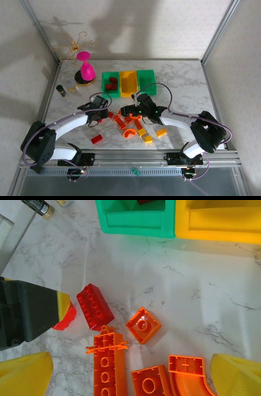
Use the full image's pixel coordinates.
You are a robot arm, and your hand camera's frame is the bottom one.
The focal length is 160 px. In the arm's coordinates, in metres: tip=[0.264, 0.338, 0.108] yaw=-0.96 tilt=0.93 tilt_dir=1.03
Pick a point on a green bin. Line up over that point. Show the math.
Green bin: at (134, 228)
Going straight down, the gripper lands at: (169, 363)
Gap right in the picture ≈ -0.024 m
Gap up in the picture ≈ 0.161 m
Picture right, in the arm's axes = (cos(yaw), sin(yaw)) = (cos(-0.96), sin(-0.96)) = (0.574, -0.819)
Picture up, in the arm's axes = (-sin(yaw), cos(yaw)) = (0.819, 0.574)
Move = gap right × picture right + gap up × picture up = -0.024 × (0.574, -0.819) + 0.161 × (0.819, 0.574) = (0.118, 0.112) m
Goal = tip + move = (0.264, 0.338) + (0.118, 0.112) = (0.382, 0.450) m
Distance to move = √(0.118² + 0.112²) = 0.163 m
Lined up to begin with (within 0.02 m)? 0.163 ≥ 0.02, so no
